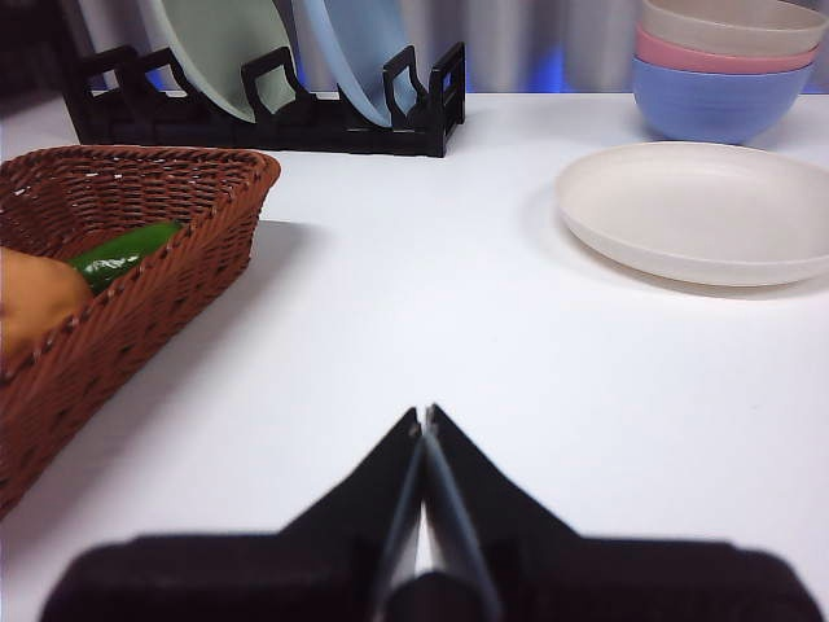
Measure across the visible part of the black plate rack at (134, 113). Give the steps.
Real span ≈ 42.7 cm
Edges: (66, 104), (464, 99)
Span in pixels = √((464 - 66)² + (104 - 99)²) = 398 px
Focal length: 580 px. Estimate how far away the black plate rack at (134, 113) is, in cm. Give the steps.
Depth = focal length · real span / span in pixels = 580 · 42.7 / 398 = 62.2 cm
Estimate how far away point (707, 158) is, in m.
0.468
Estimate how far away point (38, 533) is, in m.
0.232
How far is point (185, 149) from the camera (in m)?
0.400
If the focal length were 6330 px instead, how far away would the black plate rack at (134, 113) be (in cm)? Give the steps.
Depth = focal length · real span / span in pixels = 6330 · 42.7 / 398 = 679.1 cm
